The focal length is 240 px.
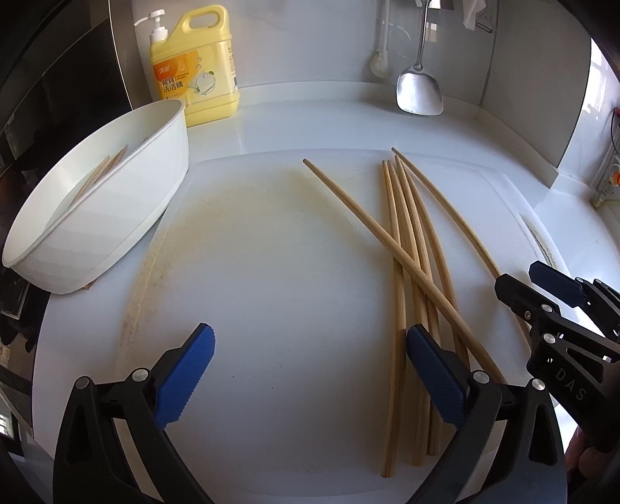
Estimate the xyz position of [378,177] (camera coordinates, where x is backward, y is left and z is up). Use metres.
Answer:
(-0.198, -0.061, 0.073)

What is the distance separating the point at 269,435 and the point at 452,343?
10.6 centimetres

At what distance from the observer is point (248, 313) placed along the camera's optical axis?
0.13 m

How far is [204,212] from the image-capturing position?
0.577 ft

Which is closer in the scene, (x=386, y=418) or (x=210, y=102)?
(x=386, y=418)

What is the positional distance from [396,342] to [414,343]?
0.049ft

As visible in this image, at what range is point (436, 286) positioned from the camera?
0.424 feet

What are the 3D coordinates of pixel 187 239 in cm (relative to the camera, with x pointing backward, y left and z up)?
(-15.9, 9.1, 1.4)

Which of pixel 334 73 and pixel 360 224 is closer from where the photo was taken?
pixel 360 224

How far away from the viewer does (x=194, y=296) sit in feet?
0.43

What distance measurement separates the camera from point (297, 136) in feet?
0.88

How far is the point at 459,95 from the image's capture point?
36.4cm

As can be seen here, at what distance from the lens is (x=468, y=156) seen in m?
0.26

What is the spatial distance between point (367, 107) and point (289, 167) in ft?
0.88

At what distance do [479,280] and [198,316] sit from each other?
0.18 meters

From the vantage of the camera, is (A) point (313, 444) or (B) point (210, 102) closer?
(A) point (313, 444)

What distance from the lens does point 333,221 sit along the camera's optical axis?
16.5cm

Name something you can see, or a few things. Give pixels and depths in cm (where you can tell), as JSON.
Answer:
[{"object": "white cutting board", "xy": [252, 252], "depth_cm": 15.0}, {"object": "white oval tub", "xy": [97, 216]}]
